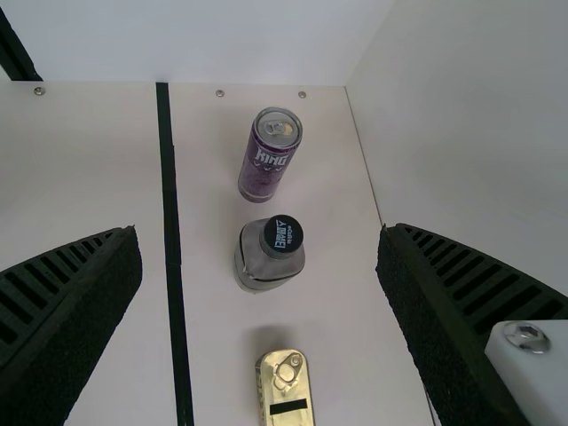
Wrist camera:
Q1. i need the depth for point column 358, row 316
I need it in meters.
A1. 0.484

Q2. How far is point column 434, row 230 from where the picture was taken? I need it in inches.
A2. 17.4

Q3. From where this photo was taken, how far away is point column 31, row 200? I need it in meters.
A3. 0.439

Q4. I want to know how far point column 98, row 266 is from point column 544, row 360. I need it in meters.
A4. 0.097

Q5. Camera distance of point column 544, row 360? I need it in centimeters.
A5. 5.7

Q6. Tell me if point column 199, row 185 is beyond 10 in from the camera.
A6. Yes

